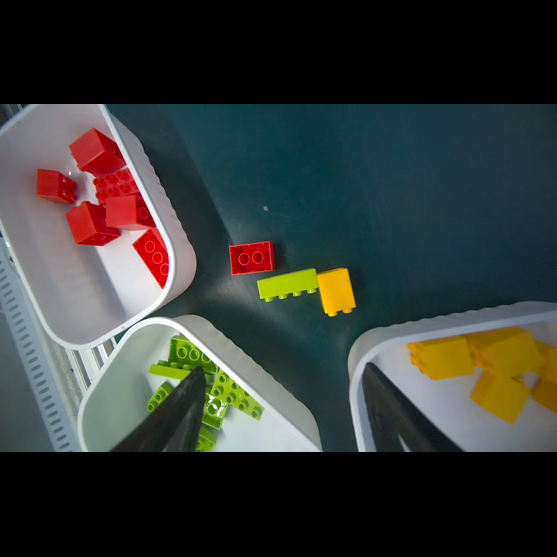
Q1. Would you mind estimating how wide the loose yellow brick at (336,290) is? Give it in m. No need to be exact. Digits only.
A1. 0.03

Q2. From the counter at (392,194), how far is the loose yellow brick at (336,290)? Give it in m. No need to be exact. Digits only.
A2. 0.12

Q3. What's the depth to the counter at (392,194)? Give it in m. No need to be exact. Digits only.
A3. 0.22

